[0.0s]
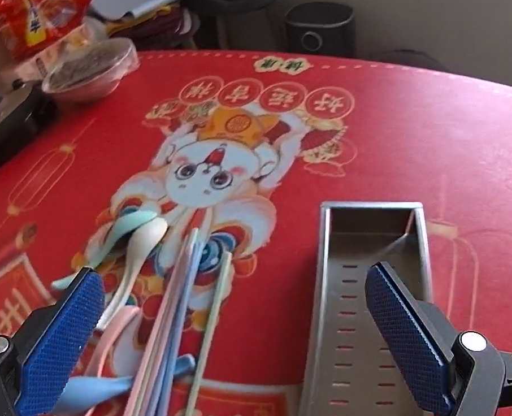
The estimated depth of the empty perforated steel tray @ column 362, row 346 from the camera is 271mm.
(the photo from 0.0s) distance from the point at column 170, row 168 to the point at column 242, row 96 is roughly 172mm
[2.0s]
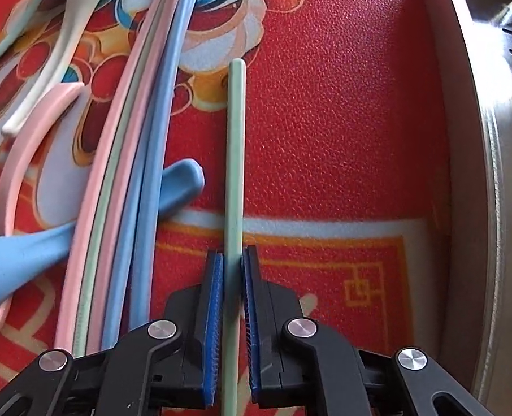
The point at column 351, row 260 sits 128mm from the camera.
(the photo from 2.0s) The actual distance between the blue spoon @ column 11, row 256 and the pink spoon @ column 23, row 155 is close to 45mm.
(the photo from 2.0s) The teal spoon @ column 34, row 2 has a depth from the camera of 156mm.
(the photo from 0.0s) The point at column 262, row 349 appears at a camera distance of 286mm.
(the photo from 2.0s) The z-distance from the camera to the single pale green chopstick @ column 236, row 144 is 137mm.
